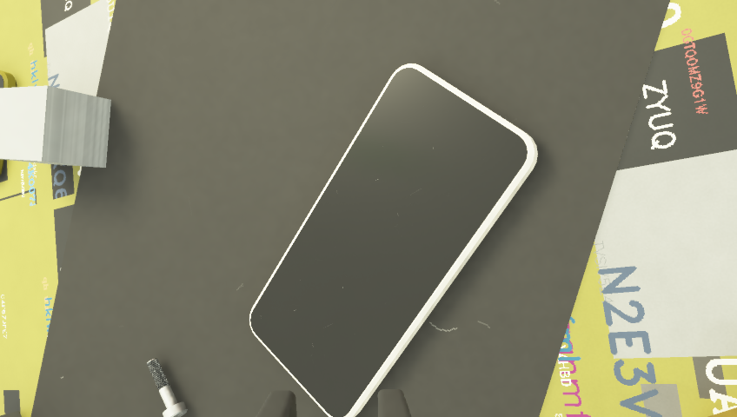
Estimate how far from the lens the spot at 548,2 is.
=> 0.204 metres.
What depth would a depth sensor at the camera report for the phone at 388,236?
=> 0.225 metres.
Work out how much farther the block at 53,126 lies from the camera than the spot at 408,321 does.
=> 0.080 metres.
Which is closer to where the photo was taken from, the spot at 175,367 or the spot at 467,416?
=> The spot at 467,416.
